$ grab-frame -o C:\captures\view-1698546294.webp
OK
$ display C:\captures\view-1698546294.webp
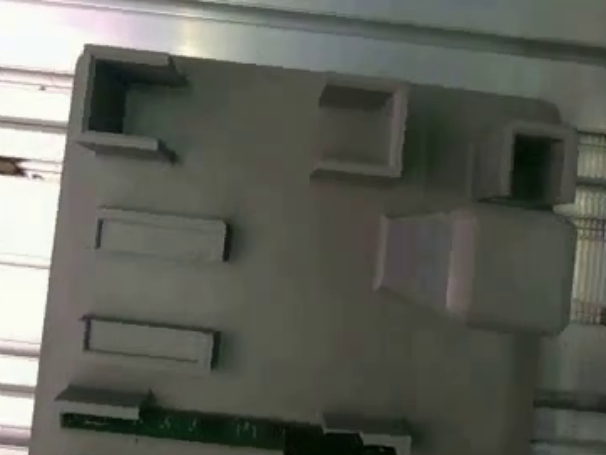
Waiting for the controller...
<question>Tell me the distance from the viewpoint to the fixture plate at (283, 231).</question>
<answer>0.290 metres</answer>
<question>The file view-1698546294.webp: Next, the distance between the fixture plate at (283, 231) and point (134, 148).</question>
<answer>0.075 metres</answer>
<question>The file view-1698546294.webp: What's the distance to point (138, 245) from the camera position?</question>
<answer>0.279 metres</answer>
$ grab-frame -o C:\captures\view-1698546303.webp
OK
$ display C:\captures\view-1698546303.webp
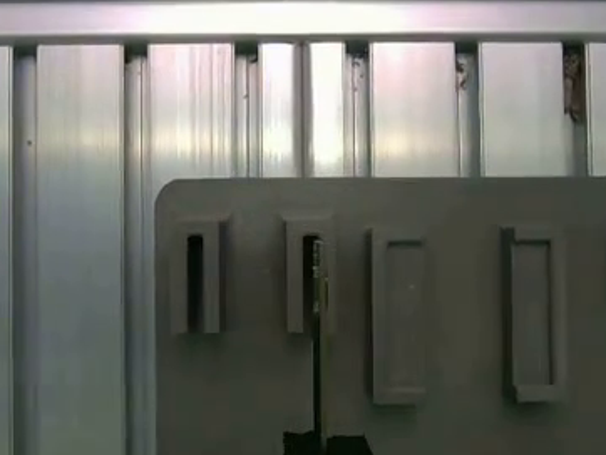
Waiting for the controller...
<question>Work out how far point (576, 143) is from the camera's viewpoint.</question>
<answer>0.246 metres</answer>
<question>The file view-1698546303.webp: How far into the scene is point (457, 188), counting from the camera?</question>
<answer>0.232 metres</answer>
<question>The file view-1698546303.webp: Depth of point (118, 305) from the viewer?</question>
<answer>0.234 metres</answer>
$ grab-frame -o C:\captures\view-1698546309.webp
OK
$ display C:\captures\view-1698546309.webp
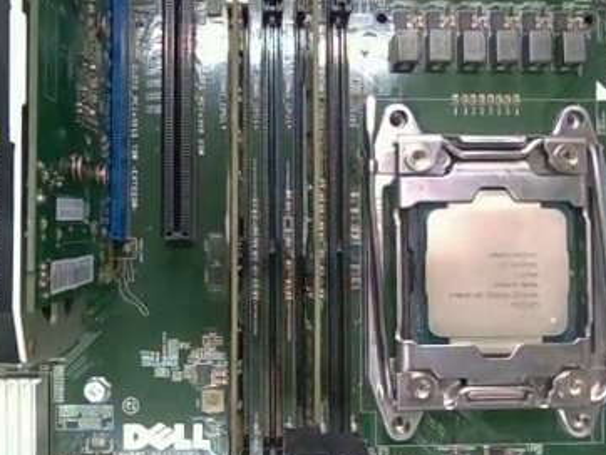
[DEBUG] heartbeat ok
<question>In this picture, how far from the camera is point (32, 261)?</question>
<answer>0.131 metres</answer>
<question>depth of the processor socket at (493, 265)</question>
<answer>0.201 metres</answer>
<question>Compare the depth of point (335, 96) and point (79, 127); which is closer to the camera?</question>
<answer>point (79, 127)</answer>
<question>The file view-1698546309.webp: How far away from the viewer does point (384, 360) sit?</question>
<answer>0.205 metres</answer>
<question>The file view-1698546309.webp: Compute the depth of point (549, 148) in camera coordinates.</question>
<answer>0.205 metres</answer>
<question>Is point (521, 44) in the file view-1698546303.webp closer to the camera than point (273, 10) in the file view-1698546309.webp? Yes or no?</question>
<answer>no</answer>
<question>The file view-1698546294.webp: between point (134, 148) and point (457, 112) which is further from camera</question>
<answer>point (457, 112)</answer>
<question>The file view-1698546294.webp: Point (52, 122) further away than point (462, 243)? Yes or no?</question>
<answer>yes</answer>
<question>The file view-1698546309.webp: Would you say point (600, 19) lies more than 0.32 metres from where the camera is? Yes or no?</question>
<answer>no</answer>
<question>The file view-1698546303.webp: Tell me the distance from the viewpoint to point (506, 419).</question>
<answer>0.233 metres</answer>
